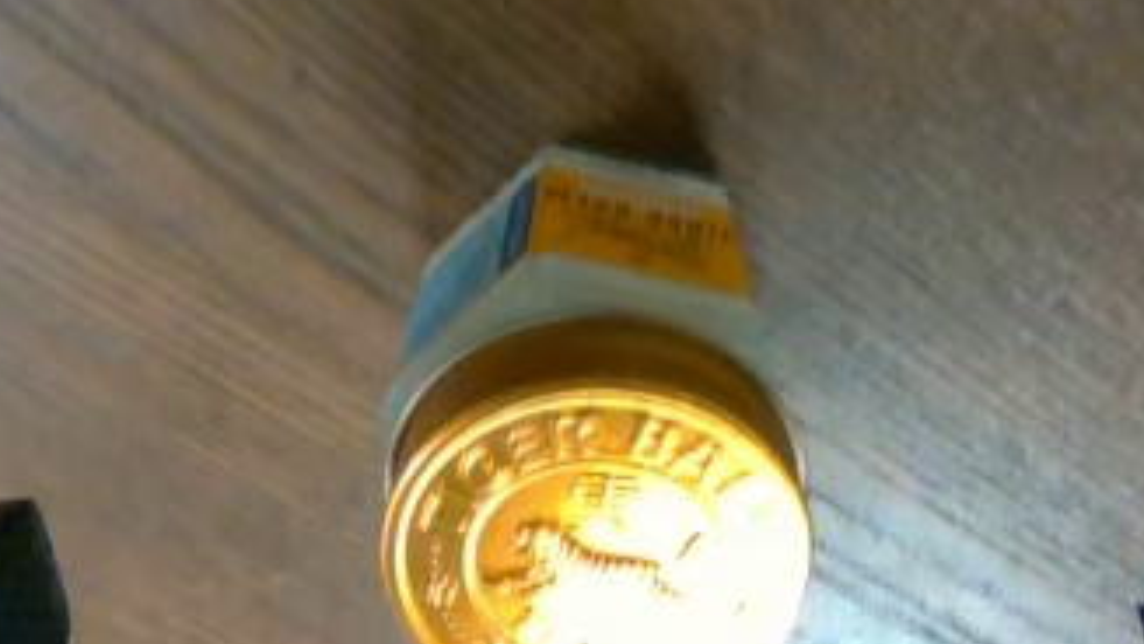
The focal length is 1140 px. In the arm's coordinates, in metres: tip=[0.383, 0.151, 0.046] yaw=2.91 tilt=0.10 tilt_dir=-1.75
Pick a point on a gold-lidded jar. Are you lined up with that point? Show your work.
Gold-lidded jar: at (596, 519)
Spot straight below the gripper: (608, 530)
Error right in the image ≈ -0.001 m
Error up in the image ≈ 0.001 m
Image right, in the arm's axes = (cos(yaw), sin(yaw)) = (cos(2.91), sin(2.91)) = (-0.973, 0.230)
Image up, in the arm's axes = (-sin(yaw), cos(yaw)) = (-0.230, -0.973)
Move = error right × image right + error up × image up = -0.001 × (-0.973, 0.230) + 0.001 × (-0.230, -0.973) = (0.001, -0.001) m
Target = tip + move = (0.383, 0.151) + (0.001, -0.001) = (0.384, 0.150) m
Length of the move = √(0.001² + (-0.001)²) = 0.001 m
Lined up (within 0.02 m)? 0.001 < 0.02, so yes
